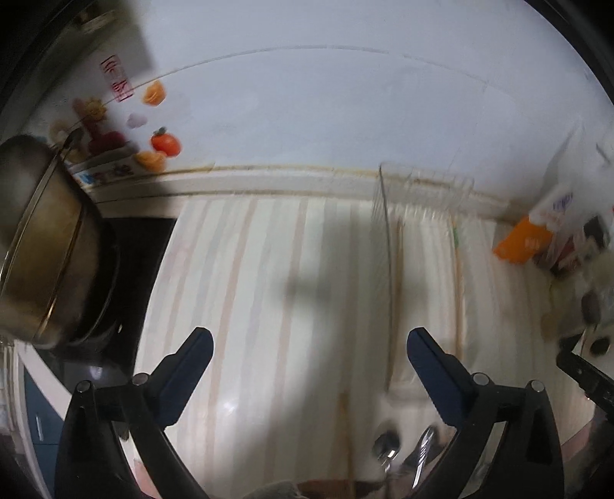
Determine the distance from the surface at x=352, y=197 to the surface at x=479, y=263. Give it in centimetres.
Just about 22.7 centimetres.

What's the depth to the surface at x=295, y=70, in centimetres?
Roughly 19.3 centimetres from the viewpoint.

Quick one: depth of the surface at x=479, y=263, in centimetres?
Approximately 29.3 centimetres.

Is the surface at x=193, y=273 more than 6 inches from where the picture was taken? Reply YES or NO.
YES

